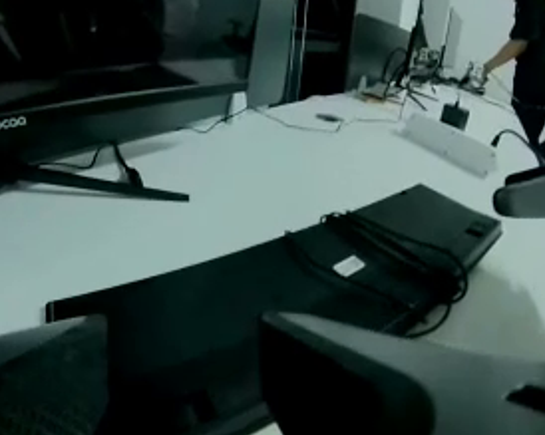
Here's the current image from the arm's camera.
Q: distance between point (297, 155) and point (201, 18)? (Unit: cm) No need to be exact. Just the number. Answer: 26
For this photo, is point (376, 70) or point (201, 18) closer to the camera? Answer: point (201, 18)
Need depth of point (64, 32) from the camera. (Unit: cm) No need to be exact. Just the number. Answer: 18
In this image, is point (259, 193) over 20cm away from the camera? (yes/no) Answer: yes
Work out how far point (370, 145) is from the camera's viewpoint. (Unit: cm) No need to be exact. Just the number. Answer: 57
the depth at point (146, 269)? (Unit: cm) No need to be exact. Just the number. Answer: 24
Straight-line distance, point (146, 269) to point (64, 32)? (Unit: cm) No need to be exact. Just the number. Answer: 22
